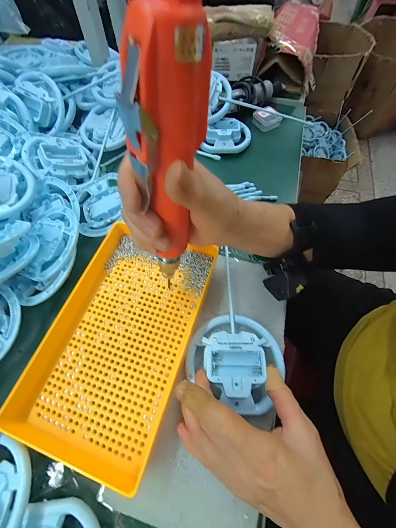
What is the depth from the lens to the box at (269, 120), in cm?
44.7
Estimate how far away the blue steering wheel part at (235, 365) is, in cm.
24.4
